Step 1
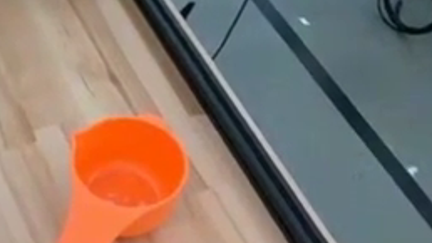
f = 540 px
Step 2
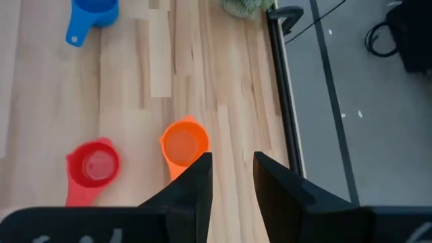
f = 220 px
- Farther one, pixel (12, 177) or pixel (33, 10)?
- Pixel (33, 10).
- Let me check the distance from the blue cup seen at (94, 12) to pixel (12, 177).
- 33 cm.
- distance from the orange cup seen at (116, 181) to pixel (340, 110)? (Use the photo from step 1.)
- 161 cm.
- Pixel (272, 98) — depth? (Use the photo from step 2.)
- 52 cm.
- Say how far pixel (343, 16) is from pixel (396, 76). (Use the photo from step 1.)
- 37 cm.
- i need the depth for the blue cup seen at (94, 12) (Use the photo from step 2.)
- 43 cm.
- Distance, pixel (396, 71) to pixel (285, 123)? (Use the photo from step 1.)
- 62 cm.
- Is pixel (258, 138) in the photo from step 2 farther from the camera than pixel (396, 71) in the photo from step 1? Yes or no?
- No.
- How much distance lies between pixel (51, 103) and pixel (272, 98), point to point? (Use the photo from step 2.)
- 45 cm.
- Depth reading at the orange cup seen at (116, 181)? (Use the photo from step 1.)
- 43 cm.
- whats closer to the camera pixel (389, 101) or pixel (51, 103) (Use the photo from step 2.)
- Pixel (51, 103).
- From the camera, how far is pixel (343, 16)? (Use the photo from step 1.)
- 237 cm.
